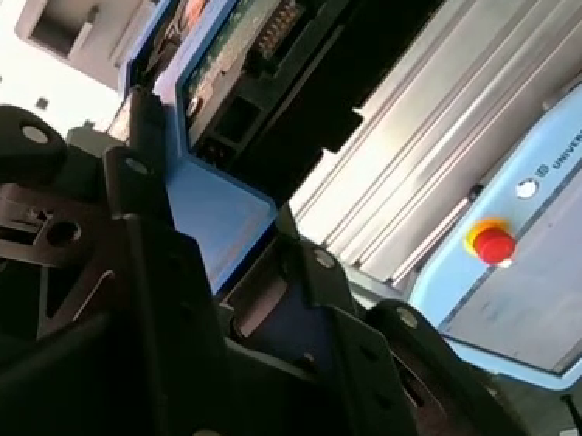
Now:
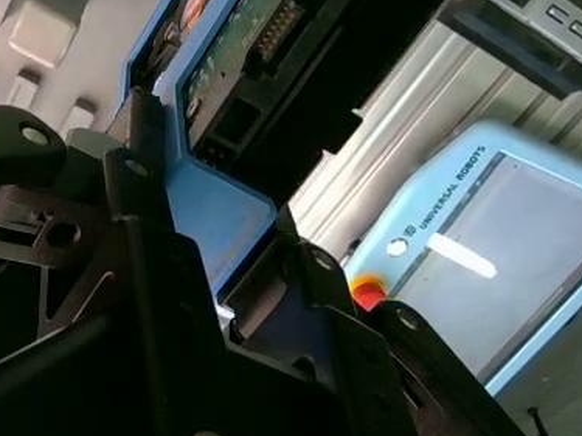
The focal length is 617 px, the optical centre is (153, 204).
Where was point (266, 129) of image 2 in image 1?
moved
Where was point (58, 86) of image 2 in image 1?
hidden
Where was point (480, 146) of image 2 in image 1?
out of view
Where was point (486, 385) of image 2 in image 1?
out of view
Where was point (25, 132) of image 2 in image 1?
on the gripper
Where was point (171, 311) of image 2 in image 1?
on the gripper
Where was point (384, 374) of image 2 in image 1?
on the gripper
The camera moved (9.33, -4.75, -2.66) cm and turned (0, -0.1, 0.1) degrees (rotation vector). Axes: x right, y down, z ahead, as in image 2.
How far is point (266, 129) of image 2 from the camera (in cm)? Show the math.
In image 1: it moved, so can't triangulate
Estimated depth ≈ 13.0 cm
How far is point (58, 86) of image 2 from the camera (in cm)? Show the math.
In image 1: hidden, so can't triangulate
Estimated depth ≈ 46.3 cm
